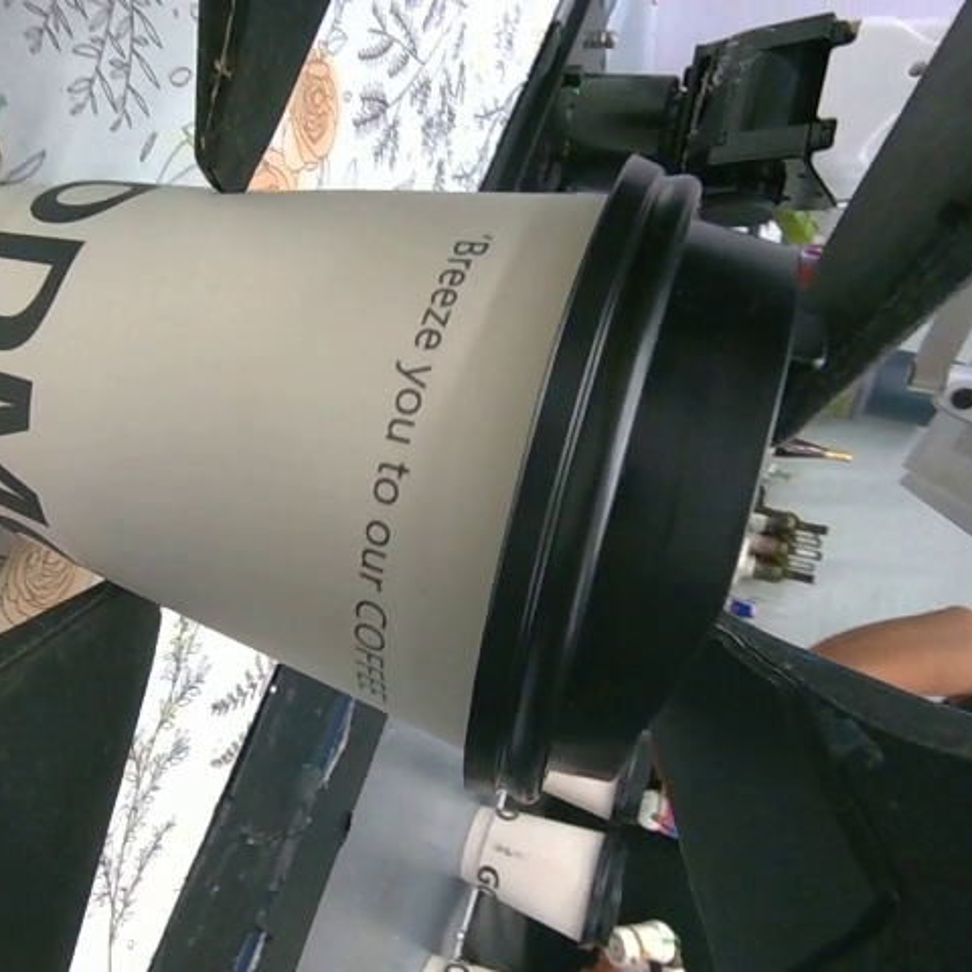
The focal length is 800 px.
Operator: Quick one: fingertip distance to the takeout coffee at (x=337, y=424)?
Robot: 67 mm
